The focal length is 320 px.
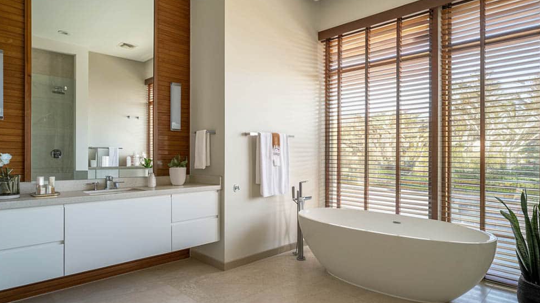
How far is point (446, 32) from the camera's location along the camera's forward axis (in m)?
3.25

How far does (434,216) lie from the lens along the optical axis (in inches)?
125

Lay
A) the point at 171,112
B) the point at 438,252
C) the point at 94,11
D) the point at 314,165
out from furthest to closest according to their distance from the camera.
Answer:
the point at 314,165, the point at 171,112, the point at 94,11, the point at 438,252

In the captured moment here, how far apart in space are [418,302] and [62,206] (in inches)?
108

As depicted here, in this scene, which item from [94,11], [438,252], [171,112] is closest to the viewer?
[438,252]

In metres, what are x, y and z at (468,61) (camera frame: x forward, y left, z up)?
(3.08, -1.88, 0.85)

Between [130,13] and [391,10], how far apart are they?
107 inches

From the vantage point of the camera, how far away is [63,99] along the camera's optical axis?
8.75 feet

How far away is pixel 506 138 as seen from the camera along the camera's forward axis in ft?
9.33

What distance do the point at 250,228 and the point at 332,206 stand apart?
1.25 m

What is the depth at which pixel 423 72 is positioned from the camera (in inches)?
132

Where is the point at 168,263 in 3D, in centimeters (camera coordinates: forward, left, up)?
(334, 108, -119)

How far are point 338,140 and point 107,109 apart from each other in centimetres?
262

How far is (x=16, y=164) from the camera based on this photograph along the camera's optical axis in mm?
2442

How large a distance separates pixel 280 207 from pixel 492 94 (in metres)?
2.34

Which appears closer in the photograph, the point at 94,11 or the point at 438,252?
the point at 438,252

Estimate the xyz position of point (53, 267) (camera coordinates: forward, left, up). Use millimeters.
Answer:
(2156, 1504, -807)

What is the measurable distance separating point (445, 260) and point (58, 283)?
3043 mm

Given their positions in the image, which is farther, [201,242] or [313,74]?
[313,74]

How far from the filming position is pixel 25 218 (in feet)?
6.72

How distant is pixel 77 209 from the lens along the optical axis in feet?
7.45

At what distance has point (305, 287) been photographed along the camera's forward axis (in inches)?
108

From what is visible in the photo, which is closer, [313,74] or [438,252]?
[438,252]
